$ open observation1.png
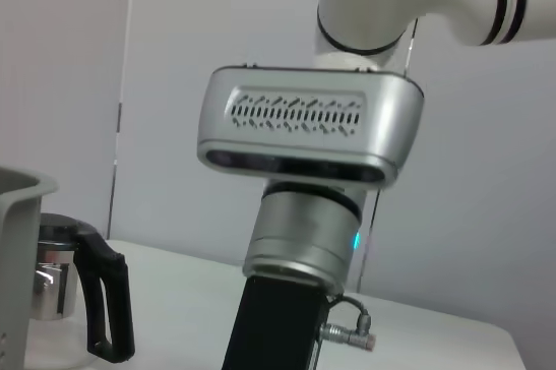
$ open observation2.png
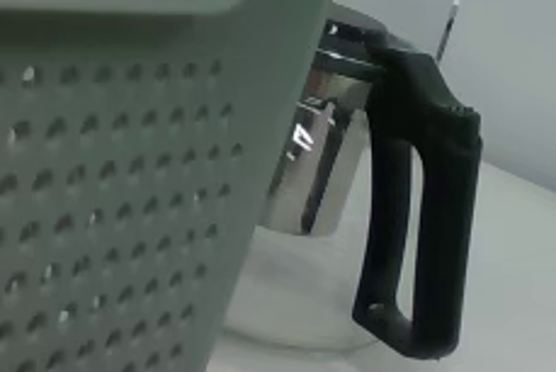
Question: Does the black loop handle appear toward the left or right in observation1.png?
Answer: Left.

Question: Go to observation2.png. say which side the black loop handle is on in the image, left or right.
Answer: Right.

